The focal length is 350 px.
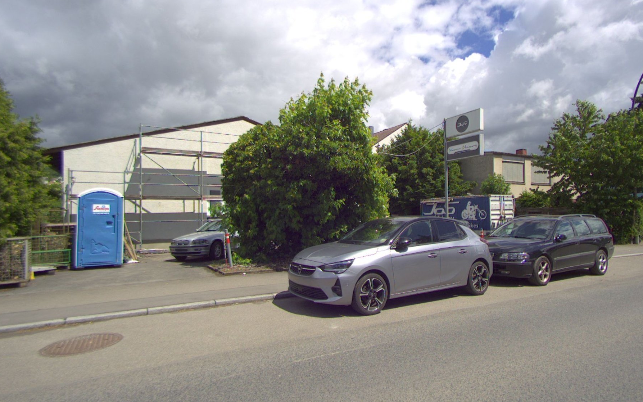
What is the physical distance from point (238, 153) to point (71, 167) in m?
9.80

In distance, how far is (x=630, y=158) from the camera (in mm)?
16726

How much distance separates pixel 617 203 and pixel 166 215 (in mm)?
21993

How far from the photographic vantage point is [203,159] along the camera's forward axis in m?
17.8

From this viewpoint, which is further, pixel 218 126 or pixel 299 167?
pixel 218 126

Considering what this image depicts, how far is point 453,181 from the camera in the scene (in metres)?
28.2

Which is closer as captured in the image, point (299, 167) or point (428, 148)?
point (299, 167)

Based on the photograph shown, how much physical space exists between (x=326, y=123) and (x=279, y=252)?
365cm

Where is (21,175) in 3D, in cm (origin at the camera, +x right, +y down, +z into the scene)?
(-759, -61, 921)

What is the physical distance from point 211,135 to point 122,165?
4204 mm

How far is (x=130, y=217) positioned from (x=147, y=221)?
0.70m

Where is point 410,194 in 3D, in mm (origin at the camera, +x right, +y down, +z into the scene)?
(7272, -480, 28743)

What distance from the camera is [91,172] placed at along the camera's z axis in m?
15.6

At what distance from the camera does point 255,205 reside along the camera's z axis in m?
9.96

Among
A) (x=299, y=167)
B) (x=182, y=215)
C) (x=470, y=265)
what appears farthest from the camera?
(x=182, y=215)

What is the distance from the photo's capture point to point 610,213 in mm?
17225

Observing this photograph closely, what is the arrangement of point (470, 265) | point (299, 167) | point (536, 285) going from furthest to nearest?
point (299, 167)
point (536, 285)
point (470, 265)

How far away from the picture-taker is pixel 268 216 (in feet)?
31.2

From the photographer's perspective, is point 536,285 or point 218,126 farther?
point 218,126

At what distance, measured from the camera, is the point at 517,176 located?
2875 cm

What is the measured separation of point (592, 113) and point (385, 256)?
2009 cm

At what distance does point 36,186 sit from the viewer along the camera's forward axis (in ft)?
36.6

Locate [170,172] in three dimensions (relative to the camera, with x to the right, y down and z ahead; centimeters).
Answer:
(-688, -125, 1642)
